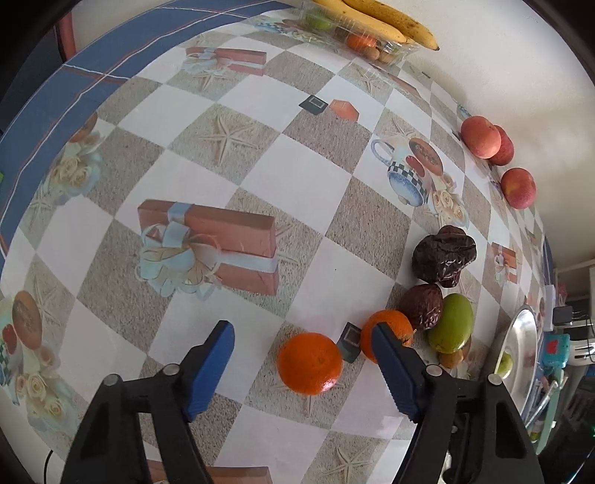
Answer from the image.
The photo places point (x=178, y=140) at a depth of 0.129m.
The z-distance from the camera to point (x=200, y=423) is 0.104m.
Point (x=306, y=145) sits 0.159m from the camera.
